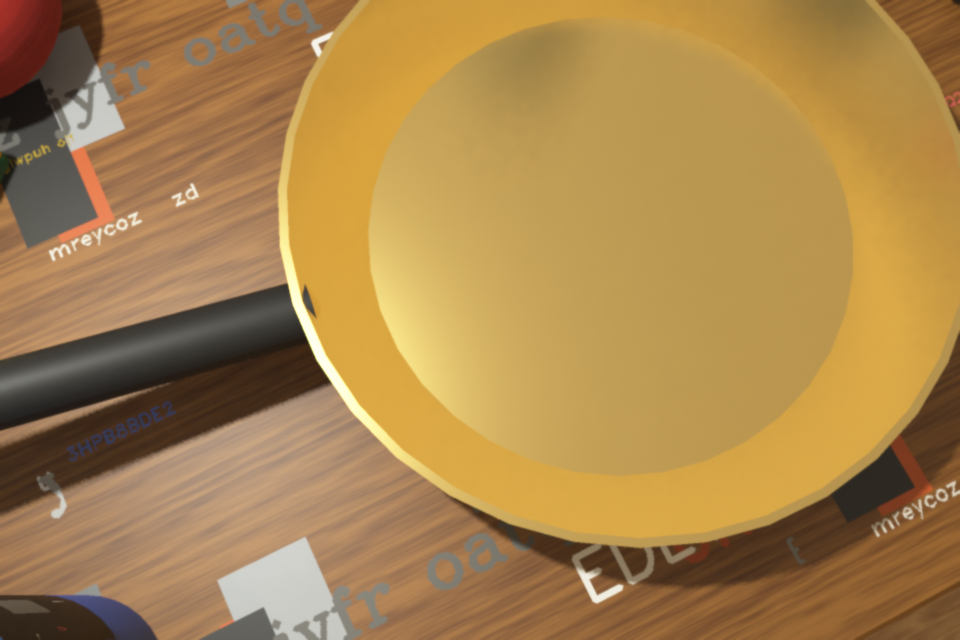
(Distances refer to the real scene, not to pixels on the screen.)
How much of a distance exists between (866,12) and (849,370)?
5.16 inches

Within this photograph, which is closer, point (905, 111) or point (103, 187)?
point (905, 111)

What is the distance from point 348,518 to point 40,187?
0.178 meters

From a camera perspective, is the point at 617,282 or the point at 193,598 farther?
the point at 617,282

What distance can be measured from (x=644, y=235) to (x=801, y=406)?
0.086 meters

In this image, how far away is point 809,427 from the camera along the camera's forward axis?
1.167ft

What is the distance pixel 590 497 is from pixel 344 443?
0.092 meters

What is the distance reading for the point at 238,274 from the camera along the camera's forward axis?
387 mm

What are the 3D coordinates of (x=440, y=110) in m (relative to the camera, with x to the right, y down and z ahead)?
(-0.016, -0.083, 0.402)

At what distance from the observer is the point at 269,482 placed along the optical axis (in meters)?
0.367

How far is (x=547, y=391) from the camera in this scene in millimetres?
373

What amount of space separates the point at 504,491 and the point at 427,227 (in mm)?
111

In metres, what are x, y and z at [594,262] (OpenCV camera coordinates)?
(0.044, -0.022, 0.386)

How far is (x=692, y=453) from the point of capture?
1.205 ft

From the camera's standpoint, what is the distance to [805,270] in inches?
15.19

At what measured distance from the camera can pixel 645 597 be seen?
0.358m

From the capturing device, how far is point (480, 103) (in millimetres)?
403

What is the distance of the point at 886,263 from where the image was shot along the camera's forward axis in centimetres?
37.3

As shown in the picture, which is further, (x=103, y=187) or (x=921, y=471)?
(x=103, y=187)

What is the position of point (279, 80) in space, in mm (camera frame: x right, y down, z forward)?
(-81, -97, 409)

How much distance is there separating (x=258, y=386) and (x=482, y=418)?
0.084m
